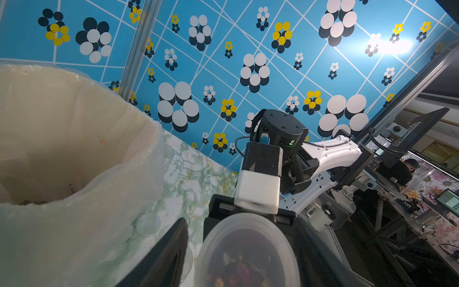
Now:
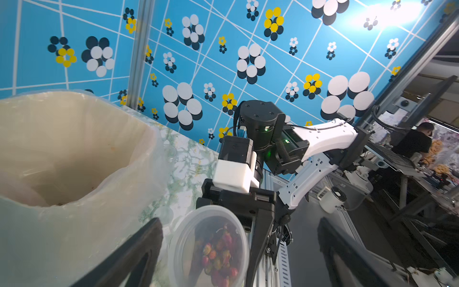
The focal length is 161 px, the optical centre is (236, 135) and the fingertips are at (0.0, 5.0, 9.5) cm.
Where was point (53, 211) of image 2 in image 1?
[29, 211]
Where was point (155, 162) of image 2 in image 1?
[156, 161]
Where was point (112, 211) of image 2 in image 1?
[103, 215]
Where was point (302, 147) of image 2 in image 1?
[313, 167]
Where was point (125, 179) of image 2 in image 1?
[122, 177]
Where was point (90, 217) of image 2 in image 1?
[76, 222]
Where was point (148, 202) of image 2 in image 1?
[143, 207]
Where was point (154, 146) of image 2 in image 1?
[156, 143]
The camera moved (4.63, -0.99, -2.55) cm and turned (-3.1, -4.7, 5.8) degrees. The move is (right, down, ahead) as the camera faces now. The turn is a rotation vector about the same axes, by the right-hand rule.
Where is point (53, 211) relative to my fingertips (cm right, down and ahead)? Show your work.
Same point in image 1: (29, 211)
Lens distortion: small
Corrected for the turn = (29, 211) rotated by (3.1, 4.7, -5.8) degrees = (72, 212)
Shift in x = 72 − 53 = 19 px
Pixels from centre = 72 − 236 = -164 px
Depth = (focal length × move right − pixels from centre × move ahead) ÷ shift = (161 × 4.63 − (-164) × (-2.55)) ÷ 19 = (745.43 − 418.2) ÷ 19 = 327.23 ÷ 19 = 17.2 cm
Right of the camera ≈ -19.7 cm
Down from the camera ≈ 7.7 cm
From the fingertips = (right, down, depth) − fingertips = (-19.7, 7.7, 17.2) − (0.0, 5.0, 9.5) = (-19.7, 2.7, 7.7) cm
Between the fingers? no
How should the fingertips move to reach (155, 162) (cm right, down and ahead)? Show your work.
Same point in image 1: (156, 161)
Lens distortion: small
Corrected for the turn = (156, 161) rotated by (3.1, 4.7, -5.8) degrees = (175, 158)
Shift in x = 175 − 155 = 20 px
Pixels from centre = 175 − 236 = -61 px
Depth = (focal length × move right − pixels from centre × move ahead) ÷ shift = (161 × 4.63 − (-61) × (-2.55)) ÷ 20 = (745.43 − 155.55) ÷ 20 = 589.88 ÷ 20 = 29.5 cm
Right of the camera ≈ -15.0 cm
Down from the camera ≈ 4.7 cm
From the fingertips = (right, down, depth) − fingertips = (-15.0, 4.7, 29.5) − (0.0, 5.0, 9.5) = (-15.0, -0.3, 20.0) cm
Between the fingers? no
